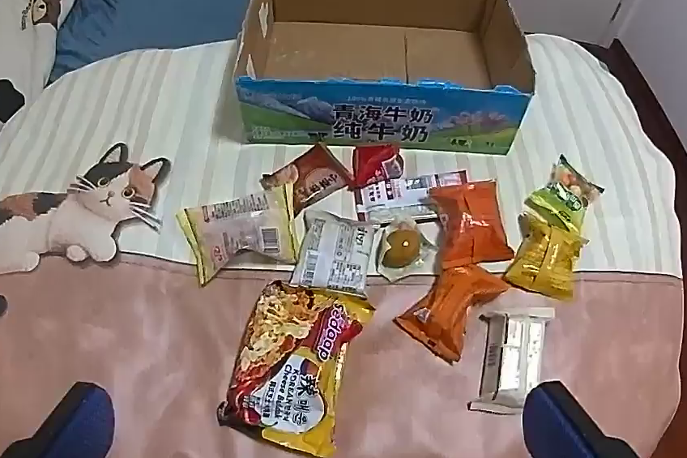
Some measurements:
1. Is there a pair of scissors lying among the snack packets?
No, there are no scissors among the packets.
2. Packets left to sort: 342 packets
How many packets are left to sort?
342 packets
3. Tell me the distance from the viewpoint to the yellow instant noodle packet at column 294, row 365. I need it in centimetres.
about 40.3 cm
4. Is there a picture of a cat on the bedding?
Yes, a calico cat is pictured on the left side of the bedding.
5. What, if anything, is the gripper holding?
The gripper is not holding anything; its two jaws are apart and empty.
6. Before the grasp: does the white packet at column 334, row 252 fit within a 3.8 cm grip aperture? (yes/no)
no
